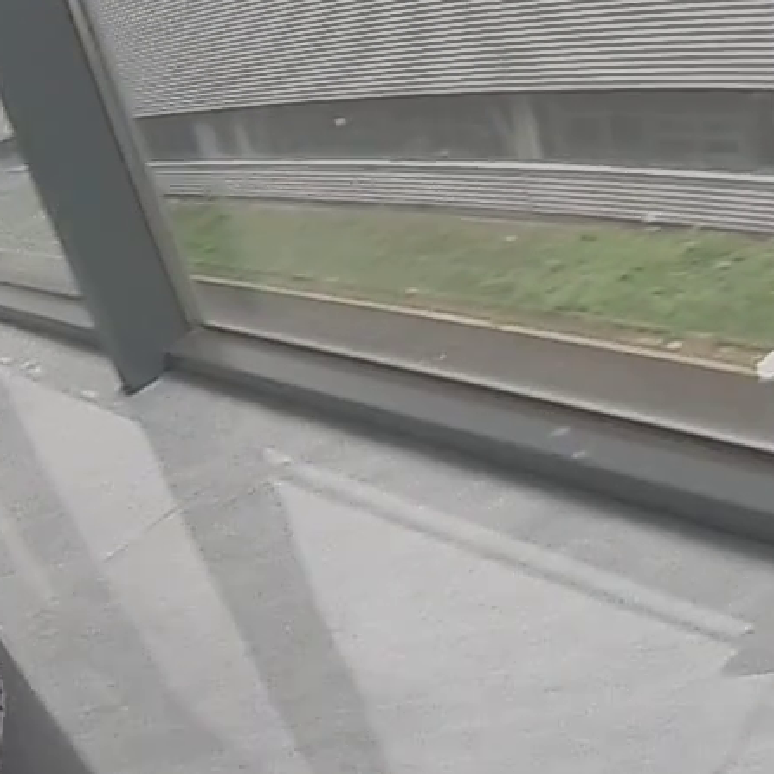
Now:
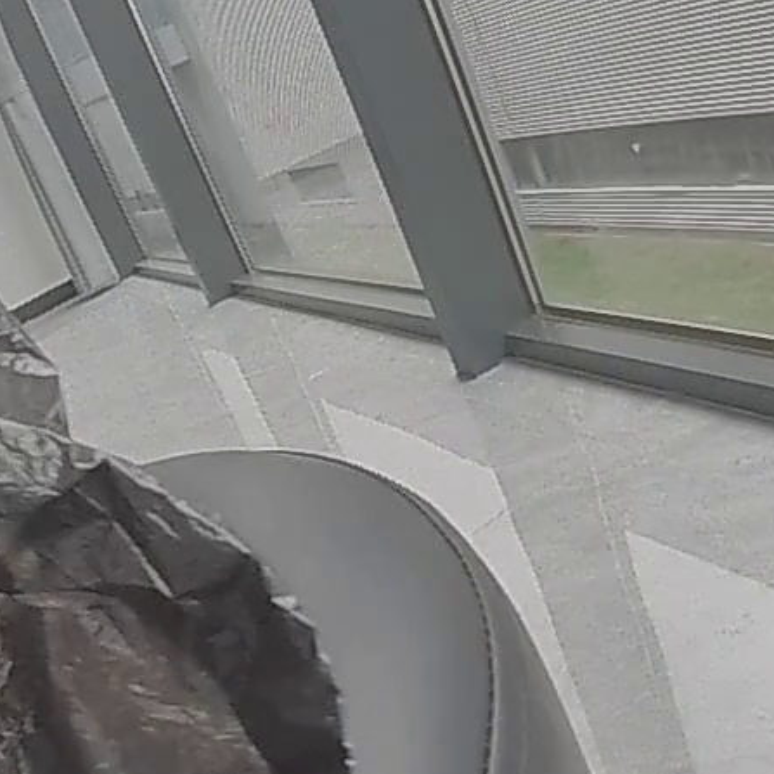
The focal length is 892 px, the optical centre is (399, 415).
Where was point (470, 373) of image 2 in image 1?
[132, 386]
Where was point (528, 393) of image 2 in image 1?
[183, 408]
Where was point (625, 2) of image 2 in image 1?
[259, 67]
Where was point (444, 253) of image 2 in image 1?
[100, 267]
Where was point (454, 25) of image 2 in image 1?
[114, 66]
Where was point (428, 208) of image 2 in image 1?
[88, 237]
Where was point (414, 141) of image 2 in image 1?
[75, 174]
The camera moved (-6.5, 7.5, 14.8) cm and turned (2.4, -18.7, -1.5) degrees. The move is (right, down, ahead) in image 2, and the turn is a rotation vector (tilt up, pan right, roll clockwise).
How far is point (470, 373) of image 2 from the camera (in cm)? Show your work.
In image 1: (132, 386)
Lens distortion: small
Corrected for the turn = (132, 386) rotated by (-2.4, 18.7, 1.5) degrees = (431, 421)
Parallax in y = 421 - 373 = 48 px
Pixels from centre = 421 - 415 = 6 px
Depth = (focal length · move down - pixels from centre · move ahead) / parallax = (892 · 7.5 - 6 · 14.8) / 48 = (6690 - 88.8) / 48 = 6601.2 / 48 = 137.5 cm
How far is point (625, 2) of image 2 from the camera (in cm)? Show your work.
In image 1: (259, 67)
Lens distortion: too large to triangulate
Depth by eye ≈ 93.5 cm
